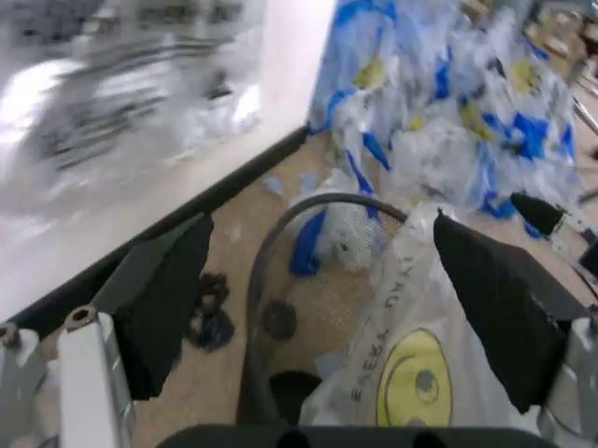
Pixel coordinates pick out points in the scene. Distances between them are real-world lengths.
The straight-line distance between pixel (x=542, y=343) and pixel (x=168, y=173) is 0.479 m.
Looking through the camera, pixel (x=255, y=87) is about 0.422 m away.
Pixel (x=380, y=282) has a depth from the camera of 0.334 m.
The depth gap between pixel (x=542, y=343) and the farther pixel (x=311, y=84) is 0.667 m.
